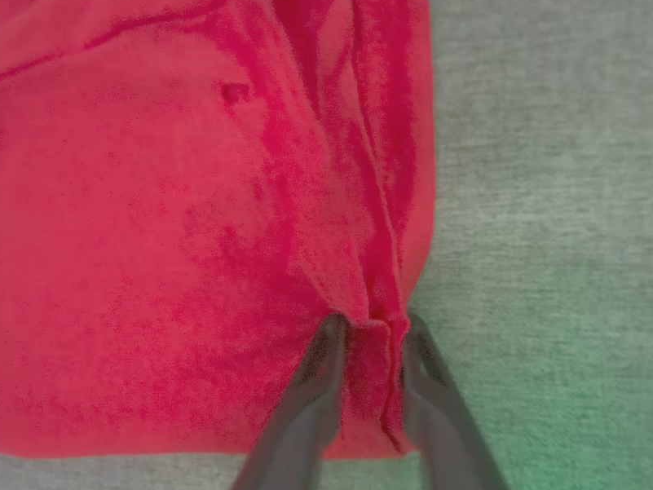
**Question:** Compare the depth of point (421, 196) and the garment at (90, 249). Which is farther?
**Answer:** garment at (90, 249)

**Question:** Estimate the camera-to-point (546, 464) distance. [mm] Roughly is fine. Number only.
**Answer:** 84

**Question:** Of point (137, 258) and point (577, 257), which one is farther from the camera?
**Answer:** point (137, 258)

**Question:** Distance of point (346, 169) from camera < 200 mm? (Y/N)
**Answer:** Y

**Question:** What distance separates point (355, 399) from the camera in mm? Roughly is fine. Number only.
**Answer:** 91

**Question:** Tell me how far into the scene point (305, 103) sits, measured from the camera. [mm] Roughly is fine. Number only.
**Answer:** 94

